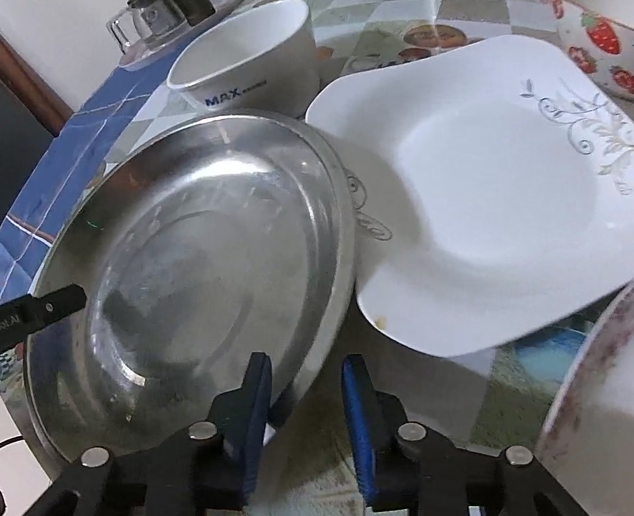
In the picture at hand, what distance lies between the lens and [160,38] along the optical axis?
448mm

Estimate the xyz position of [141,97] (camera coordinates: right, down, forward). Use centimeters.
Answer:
(-22.0, -20.6, 38.2)

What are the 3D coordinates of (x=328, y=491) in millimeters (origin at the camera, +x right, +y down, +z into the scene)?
(6, 90, 117)

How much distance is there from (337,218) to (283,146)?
0.228ft

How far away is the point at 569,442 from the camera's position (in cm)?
8.7

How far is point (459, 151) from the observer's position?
0.561 ft

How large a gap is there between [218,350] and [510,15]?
35.0 cm

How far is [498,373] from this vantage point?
11.9 cm

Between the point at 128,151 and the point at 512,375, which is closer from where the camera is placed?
the point at 512,375

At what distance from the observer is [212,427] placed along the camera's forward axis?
0.07 metres

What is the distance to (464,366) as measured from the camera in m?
0.13

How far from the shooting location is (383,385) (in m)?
0.13

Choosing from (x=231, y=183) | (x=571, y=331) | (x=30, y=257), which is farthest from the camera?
(x=30, y=257)

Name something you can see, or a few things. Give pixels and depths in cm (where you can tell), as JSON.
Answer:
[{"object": "strawberry bowl", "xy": [616, 34]}, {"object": "white square plate", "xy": [500, 185], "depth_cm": 15.4}, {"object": "wide steel basin", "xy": [192, 267], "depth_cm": 19.8}, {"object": "white bowl", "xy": [250, 51]}]

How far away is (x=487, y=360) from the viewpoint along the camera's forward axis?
0.406 feet

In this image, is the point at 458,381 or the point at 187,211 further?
the point at 187,211

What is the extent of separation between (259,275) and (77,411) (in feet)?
0.45

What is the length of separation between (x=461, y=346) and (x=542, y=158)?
0.12 meters
